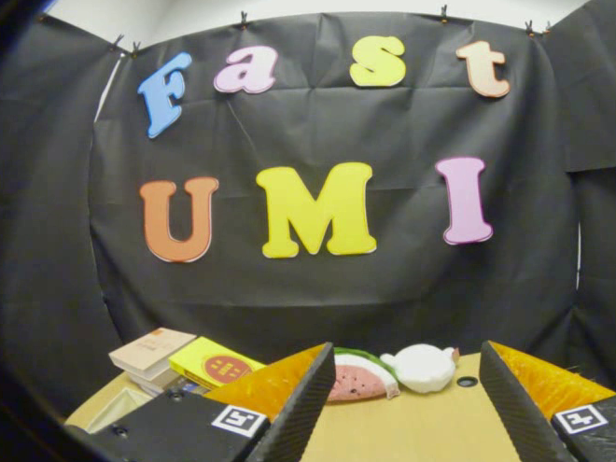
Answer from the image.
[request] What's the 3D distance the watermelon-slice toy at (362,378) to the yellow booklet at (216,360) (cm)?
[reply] approximately 38.9 centimetres
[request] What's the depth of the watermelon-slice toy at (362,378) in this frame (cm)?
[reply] approximately 60.8 centimetres
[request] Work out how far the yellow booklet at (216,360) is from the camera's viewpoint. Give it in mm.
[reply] approximately 713 millimetres
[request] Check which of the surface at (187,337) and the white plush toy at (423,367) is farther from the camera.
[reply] the surface at (187,337)
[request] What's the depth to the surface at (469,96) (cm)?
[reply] approximately 79.6 centimetres
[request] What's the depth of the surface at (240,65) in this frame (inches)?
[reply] approximately 37.5 inches
